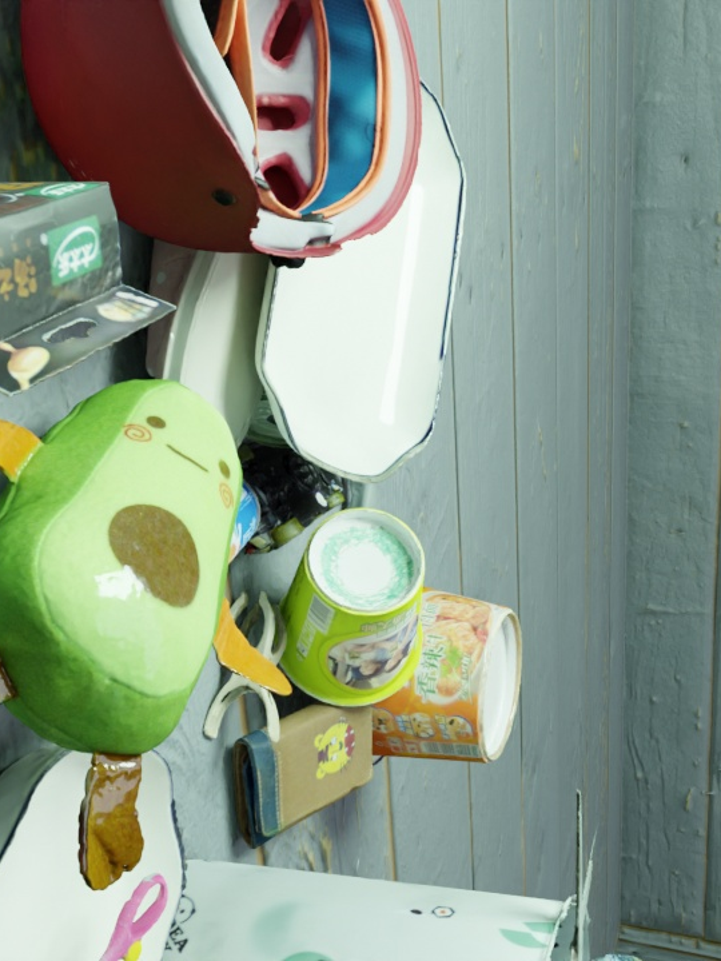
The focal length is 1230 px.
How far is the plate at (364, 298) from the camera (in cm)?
75.2
